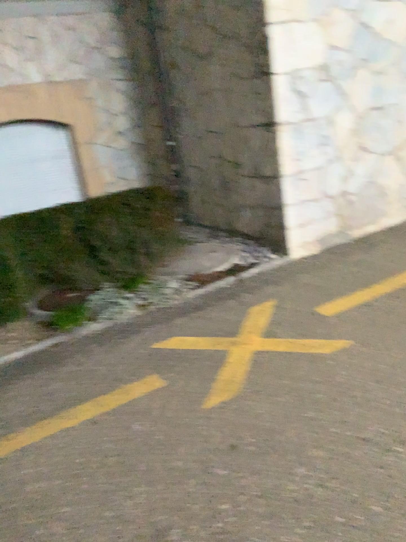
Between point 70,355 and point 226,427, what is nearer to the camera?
point 226,427

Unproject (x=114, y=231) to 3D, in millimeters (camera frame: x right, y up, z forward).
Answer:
(-853, 332, 4352)

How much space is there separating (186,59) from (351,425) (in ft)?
12.0

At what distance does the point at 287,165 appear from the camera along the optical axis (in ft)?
13.0

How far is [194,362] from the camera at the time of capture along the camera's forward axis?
9.00 feet

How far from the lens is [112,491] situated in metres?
1.88

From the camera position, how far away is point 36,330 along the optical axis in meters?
3.31

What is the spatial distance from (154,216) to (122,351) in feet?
6.10

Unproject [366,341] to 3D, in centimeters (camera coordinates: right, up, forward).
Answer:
(99, -46, 271)

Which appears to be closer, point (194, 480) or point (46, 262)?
point (194, 480)

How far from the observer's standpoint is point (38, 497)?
75.6 inches

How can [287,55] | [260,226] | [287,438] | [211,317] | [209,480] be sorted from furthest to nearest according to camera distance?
[260,226]
[287,55]
[211,317]
[287,438]
[209,480]

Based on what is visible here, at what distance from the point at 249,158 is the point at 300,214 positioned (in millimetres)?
674

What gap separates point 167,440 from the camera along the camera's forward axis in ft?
6.97

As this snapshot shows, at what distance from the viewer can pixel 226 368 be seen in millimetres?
2408

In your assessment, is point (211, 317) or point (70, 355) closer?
point (70, 355)

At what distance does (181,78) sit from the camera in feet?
14.8

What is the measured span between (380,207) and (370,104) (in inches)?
36.9

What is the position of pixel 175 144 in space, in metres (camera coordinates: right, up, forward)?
(-0.30, 1.34, 4.98)

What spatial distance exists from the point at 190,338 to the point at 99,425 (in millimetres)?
753

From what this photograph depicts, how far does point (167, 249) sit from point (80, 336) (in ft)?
4.48

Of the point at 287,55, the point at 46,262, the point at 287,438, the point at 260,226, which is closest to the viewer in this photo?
the point at 287,438

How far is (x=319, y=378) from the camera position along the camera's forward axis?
93.6 inches
